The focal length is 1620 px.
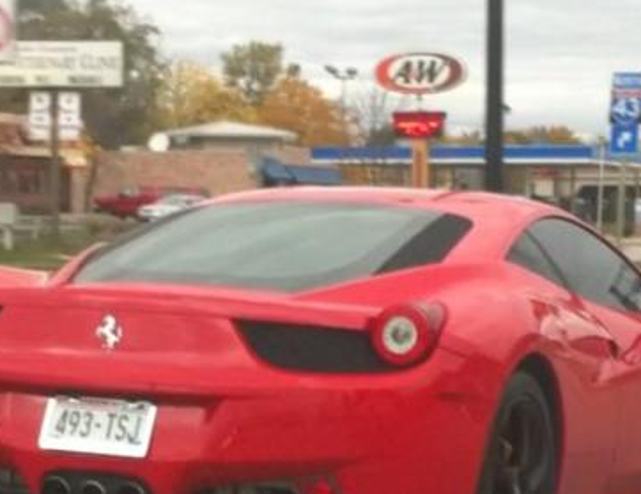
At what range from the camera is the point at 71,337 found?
495 cm

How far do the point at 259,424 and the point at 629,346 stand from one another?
2.06 meters

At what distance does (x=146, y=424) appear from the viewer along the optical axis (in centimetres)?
474

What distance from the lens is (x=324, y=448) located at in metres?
4.66

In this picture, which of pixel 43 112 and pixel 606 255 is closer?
pixel 606 255

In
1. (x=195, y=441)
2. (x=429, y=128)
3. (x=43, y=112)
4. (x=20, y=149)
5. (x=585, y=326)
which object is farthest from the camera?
(x=20, y=149)

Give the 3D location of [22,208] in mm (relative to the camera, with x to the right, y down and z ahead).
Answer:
(-12493, -1632, 67748)

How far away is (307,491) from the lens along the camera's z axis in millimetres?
4729

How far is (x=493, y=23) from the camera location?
18.8 m

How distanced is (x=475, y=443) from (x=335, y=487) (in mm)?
463

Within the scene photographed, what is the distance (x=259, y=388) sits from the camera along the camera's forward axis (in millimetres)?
4682

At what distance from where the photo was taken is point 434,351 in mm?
4781

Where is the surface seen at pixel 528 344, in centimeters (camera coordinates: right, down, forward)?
(67, 31, 522)

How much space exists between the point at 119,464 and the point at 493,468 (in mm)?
1159

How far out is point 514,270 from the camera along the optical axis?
222 inches

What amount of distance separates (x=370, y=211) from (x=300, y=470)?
1.53 meters

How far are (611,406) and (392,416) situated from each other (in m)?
1.52

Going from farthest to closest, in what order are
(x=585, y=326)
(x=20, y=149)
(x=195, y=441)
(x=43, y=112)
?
1. (x=20, y=149)
2. (x=43, y=112)
3. (x=585, y=326)
4. (x=195, y=441)

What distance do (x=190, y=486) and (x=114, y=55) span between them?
30895 millimetres

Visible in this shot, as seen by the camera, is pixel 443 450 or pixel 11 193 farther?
pixel 11 193

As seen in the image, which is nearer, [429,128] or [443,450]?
[443,450]

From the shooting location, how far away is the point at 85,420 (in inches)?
189

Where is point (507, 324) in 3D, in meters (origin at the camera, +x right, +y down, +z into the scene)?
(0.59, 0.25, 5.15)
